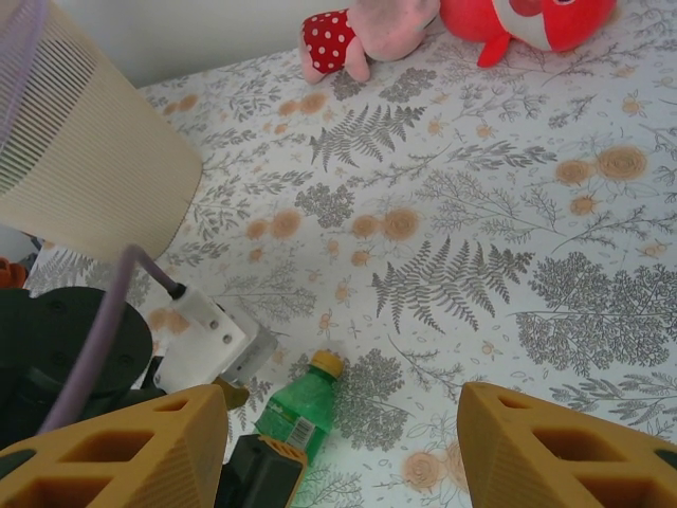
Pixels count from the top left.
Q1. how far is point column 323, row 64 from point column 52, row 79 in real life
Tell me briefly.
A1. Estimated: 31.9 cm.

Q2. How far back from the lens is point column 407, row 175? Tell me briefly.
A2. Close to 47.8 cm.

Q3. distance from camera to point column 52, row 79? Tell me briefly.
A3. 41.2 cm, roughly.

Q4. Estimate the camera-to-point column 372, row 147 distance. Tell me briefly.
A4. Roughly 51.5 cm.

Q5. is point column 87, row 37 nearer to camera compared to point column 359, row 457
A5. No.

